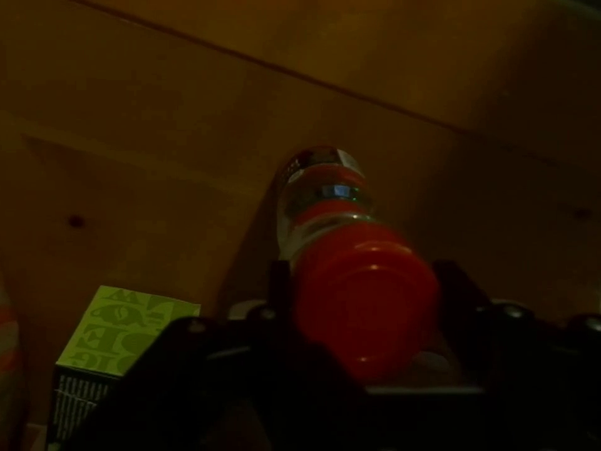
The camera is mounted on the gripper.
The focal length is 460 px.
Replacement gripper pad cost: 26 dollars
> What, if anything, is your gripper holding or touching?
A clear bottle with a red lid
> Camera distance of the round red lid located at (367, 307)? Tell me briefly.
Approximately 15.1 cm.
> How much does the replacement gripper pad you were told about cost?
26 dollars
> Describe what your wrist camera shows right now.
In a dim view of a wooden surface, a clear bottle with a round red lid is between dark gripper fingers, with a green-topped box at the lower left.
